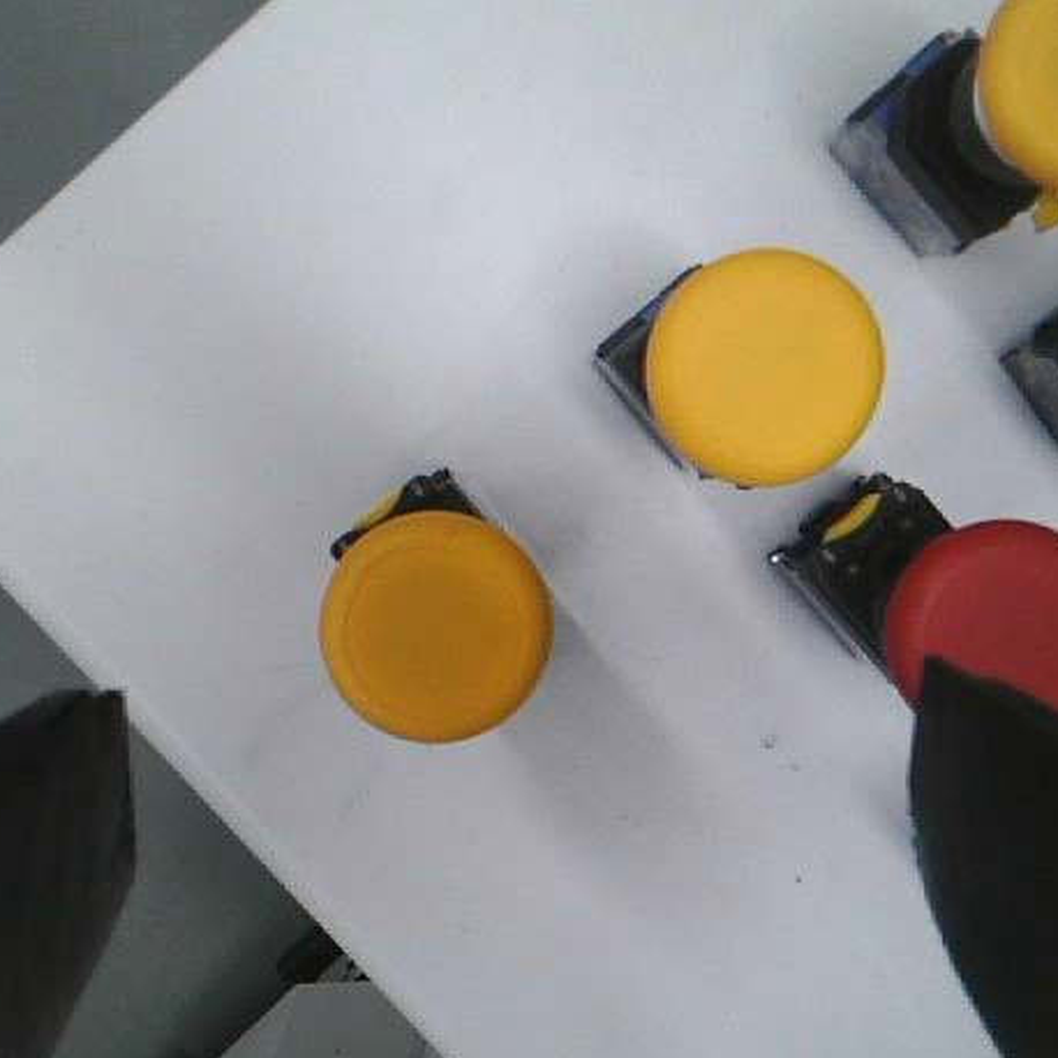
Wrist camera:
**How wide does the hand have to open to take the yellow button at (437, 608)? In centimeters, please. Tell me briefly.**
Just about 3.7 cm.

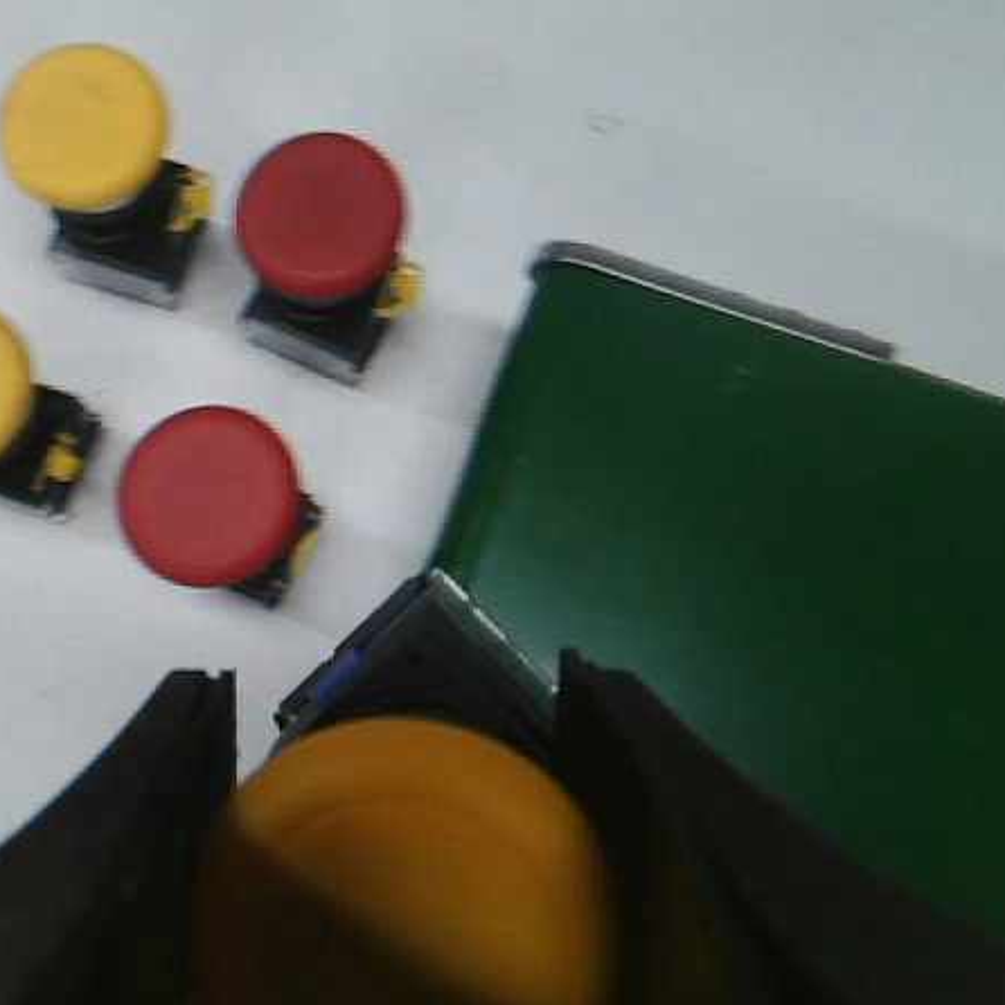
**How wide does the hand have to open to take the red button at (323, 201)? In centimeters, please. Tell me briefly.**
Just about 3.6 cm.

